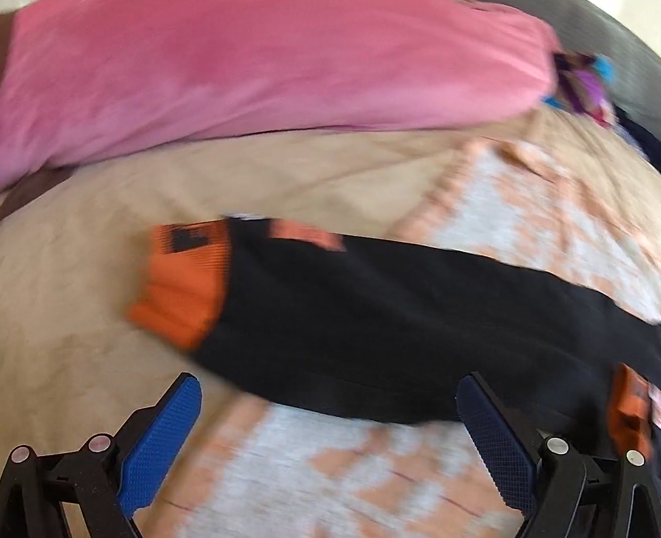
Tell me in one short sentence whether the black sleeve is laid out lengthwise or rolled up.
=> The black sleeve is laid out lengthwise.
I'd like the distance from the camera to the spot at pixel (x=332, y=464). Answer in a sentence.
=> The camera is 14.3 centimetres from the spot at pixel (x=332, y=464).
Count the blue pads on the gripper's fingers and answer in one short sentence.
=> There are two blue pads on the gripper's fingers.
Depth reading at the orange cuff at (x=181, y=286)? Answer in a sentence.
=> The camera is 17.1 centimetres from the orange cuff at (x=181, y=286).
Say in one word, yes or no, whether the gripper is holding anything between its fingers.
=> No
